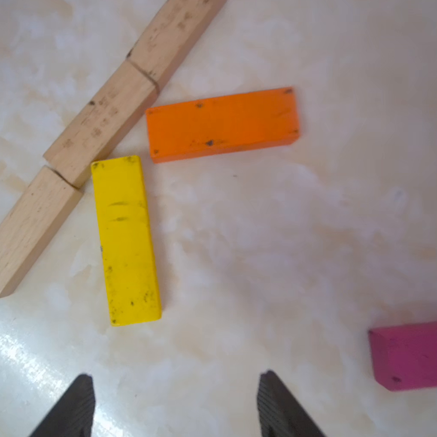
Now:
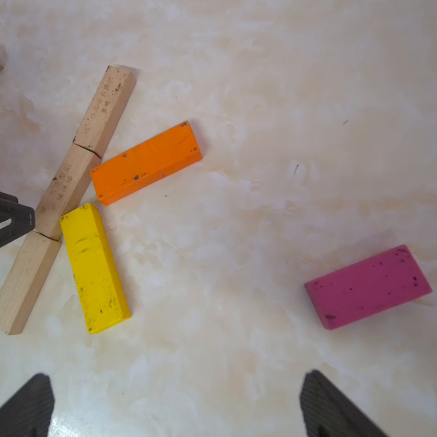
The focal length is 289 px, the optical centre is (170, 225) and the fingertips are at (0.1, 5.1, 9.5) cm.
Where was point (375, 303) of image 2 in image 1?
out of view
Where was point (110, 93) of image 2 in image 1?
[196, 3]
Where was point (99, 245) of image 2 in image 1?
[143, 218]
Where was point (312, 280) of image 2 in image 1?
[378, 328]
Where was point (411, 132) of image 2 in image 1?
out of view
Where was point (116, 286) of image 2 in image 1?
[155, 276]
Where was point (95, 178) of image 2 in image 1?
[151, 123]
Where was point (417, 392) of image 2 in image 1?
out of view
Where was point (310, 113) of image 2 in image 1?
[430, 133]
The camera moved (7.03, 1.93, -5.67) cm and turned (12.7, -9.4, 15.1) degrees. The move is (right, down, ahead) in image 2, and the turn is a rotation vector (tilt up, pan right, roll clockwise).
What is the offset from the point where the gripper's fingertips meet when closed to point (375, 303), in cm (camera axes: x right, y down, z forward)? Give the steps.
Same point in image 1: out of view, so can't triangulate
Estimated depth ≈ 17.1 cm
Right of the camera ≈ 12.1 cm
Down from the camera ≈ 4.3 cm
From the fingertips = (right, down, depth) − fingertips = (12.1, 4.3, 17.1) − (0.1, 5.1, 9.5) = (12.0, -0.8, 7.6) cm
If I closed now, would that point be between the fingertips? no
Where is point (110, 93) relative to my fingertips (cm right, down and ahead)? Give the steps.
Same point in image 1: (196, 3)
Lens distortion: small
Corrected for the turn = (196, 3) rotated by (-12.7, 9.4, -15.1) degrees = (193, 84)
Shift in x = 193 − 110 = 83 px
Pixels from centre = 193 − 170 = 23 px
Depth = (focal length × move right − pixels from centre × move ahead) / shift = (289 × 7.03 − 23 × (-5.67)) / 83 = (2031.67 − (-130.41)) / 83 = 2162.08 / 83 = 26.0 cm
Right of the camera ≈ -5.4 cm
Down from the camera ≈ -11.0 cm
From the fingertips = (right, down, depth) − fingertips = (-5.4, -11.0, 26.0) − (0.1, 5.1, 9.5) = (-5.5, -16.1, 16.5) cm
If I closed now, would that point be between the fingertips? no
